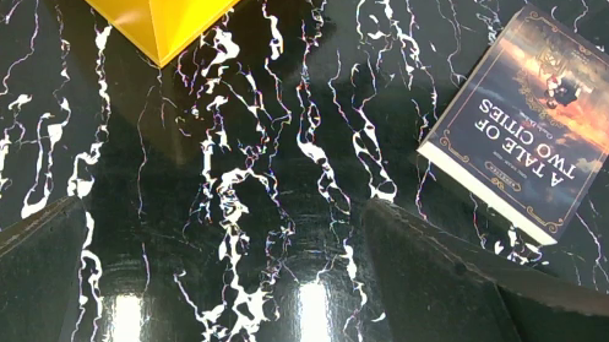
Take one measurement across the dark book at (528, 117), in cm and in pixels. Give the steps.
True span ≈ 14.7 cm
Edge pixels: (471, 76), (599, 168)
Span in the image = √((599 − 471)² + (168 − 76)²) = 158 px
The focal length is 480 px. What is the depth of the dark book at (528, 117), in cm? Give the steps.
Distance = focal length × true span ÷ span in the image = 480 × 14.7 ÷ 158 = 44.7 cm
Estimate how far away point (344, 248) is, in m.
0.431
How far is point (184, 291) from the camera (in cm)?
41.1
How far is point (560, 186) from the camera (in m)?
0.439
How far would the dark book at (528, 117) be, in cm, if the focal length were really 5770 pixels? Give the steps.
Distance = focal length × true span ÷ span in the image = 5770 × 14.7 ÷ 158 = 536.8 cm
